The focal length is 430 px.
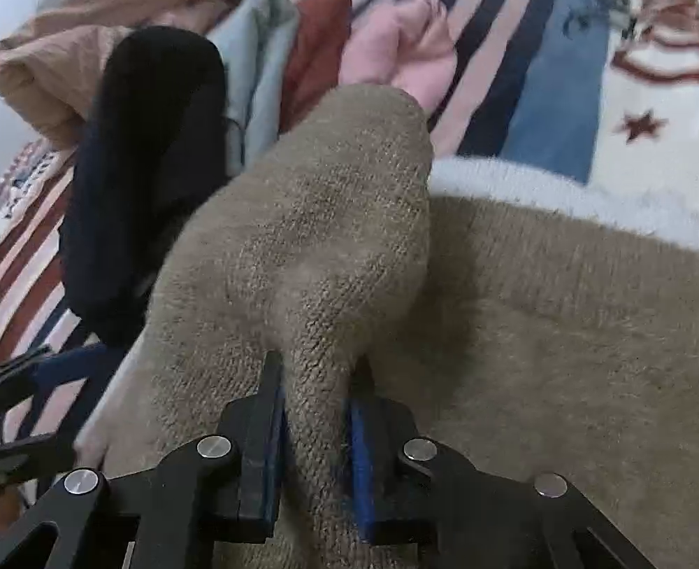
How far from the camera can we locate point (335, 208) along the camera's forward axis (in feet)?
0.42

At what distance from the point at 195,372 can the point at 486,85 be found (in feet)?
1.04

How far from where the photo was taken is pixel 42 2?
0.85 meters

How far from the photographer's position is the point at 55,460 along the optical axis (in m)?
0.12

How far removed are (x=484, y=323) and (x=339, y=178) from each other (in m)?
0.08

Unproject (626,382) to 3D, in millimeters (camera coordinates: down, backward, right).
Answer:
(38, -136, 106)

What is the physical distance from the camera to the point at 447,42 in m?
0.35

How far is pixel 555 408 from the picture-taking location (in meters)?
0.14

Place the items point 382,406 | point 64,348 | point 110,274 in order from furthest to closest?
point 64,348 > point 110,274 > point 382,406

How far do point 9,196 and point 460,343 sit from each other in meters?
1.01

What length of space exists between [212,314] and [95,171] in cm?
25.9

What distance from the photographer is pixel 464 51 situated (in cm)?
35.9

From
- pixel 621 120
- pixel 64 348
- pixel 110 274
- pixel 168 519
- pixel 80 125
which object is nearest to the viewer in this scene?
pixel 168 519

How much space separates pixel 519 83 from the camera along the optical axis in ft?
0.99

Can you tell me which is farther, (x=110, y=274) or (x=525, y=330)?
(x=110, y=274)

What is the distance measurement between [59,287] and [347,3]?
0.42m

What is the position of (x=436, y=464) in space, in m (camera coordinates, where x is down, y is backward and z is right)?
(0.034, -0.075, 0.017)

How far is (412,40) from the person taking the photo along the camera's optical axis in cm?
33.1

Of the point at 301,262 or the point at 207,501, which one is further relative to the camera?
the point at 301,262

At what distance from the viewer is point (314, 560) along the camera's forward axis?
8.6 cm

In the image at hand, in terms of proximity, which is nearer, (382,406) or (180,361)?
(382,406)

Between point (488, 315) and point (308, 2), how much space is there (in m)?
0.32

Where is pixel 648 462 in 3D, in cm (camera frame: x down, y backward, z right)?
(6.7, -12.1, 11.2)
